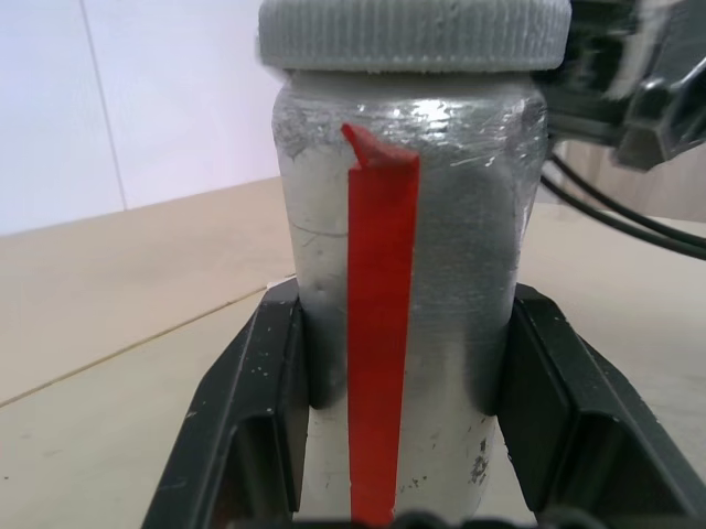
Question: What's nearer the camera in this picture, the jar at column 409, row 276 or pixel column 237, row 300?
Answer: The jar at column 409, row 276

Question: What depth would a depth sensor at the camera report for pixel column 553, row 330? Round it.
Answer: 7 centimetres

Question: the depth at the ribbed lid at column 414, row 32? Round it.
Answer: 6 centimetres

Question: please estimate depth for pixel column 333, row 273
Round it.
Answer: 7 centimetres

